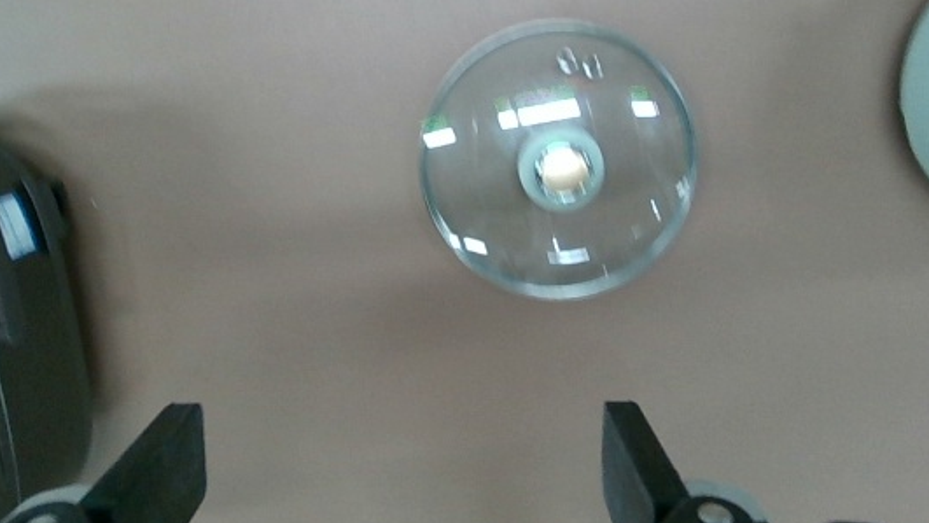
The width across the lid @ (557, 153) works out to 23.6 cm.
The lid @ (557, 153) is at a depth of 56.1 cm.
